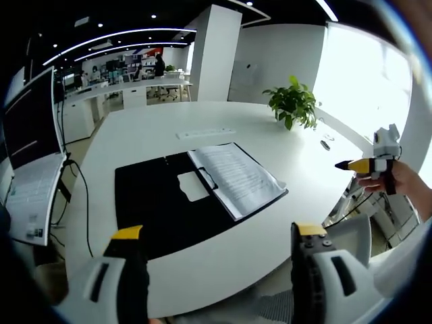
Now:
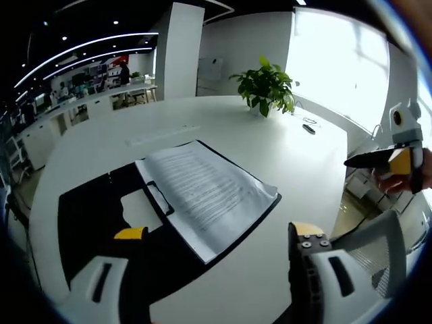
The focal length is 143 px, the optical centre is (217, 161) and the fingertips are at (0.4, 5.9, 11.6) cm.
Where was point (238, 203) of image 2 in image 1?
[259, 188]
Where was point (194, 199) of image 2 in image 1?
[231, 182]
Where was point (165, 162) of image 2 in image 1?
[211, 155]
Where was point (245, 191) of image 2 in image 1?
[264, 182]
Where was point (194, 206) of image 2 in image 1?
[231, 186]
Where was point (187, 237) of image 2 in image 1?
[226, 203]
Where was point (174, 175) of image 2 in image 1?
[218, 165]
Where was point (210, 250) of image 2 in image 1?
[239, 212]
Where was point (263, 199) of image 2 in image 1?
[276, 189]
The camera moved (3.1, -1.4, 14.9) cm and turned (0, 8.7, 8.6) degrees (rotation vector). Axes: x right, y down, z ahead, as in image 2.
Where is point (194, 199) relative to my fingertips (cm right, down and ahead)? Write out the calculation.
Same point in image 1: (231, 182)
Lens distortion: too large to triangulate
Depth by eye ≈ 26.0 cm
Right of the camera ≈ -4.5 cm
Down from the camera ≈ 7.1 cm
From the fingertips = (right, down, depth) − fingertips = (-4.5, 7.1, 26.0) − (0.4, 5.9, 11.6) = (-4.9, 1.2, 14.4) cm
Between the fingers? no
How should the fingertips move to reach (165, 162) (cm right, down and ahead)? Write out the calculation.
Same point in image 1: (211, 155)
Lens distortion: too large to triangulate
Depth by eye ≈ 33.8 cm
Right of the camera ≈ -13.2 cm
Down from the camera ≈ 0.1 cm
From the fingertips = (right, down, depth) − fingertips = (-13.2, 0.1, 33.8) − (0.4, 5.9, 11.6) = (-13.6, -5.8, 22.2) cm
Between the fingers? no
